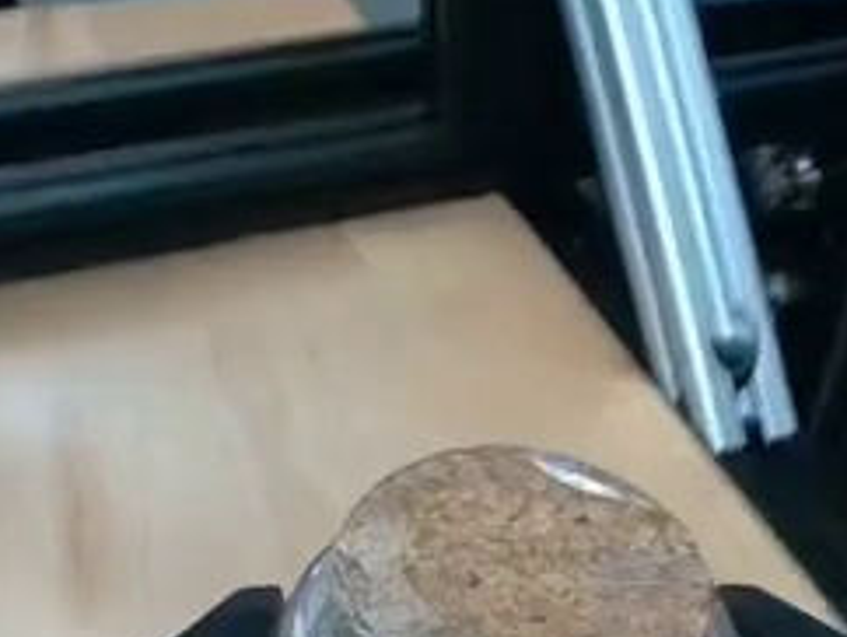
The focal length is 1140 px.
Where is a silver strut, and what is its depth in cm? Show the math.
Pixel: (659, 138)
Edge pixels: (596, 146), (718, 115)
Span in the image = sqrt((718 - 596)^2 + (146 - 115)^2) = 126 px
Real span: about 2.6 cm
Depth = focal length * real span / span in the image = 1140 * 2.6 / 126 = 23.5 cm
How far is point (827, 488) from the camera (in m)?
0.217
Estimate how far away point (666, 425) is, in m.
0.233
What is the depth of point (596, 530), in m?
0.092
